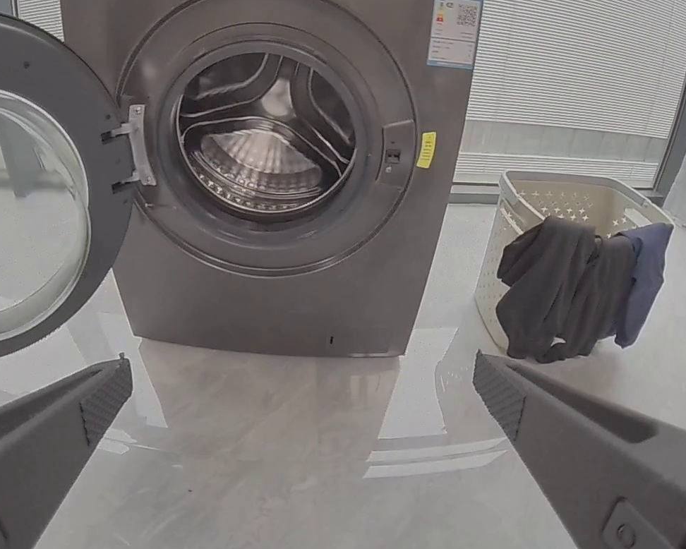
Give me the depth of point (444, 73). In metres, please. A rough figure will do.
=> 0.43
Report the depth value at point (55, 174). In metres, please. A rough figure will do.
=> 0.34
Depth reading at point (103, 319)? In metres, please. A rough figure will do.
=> 0.79
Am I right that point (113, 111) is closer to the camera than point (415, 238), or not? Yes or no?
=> Yes.
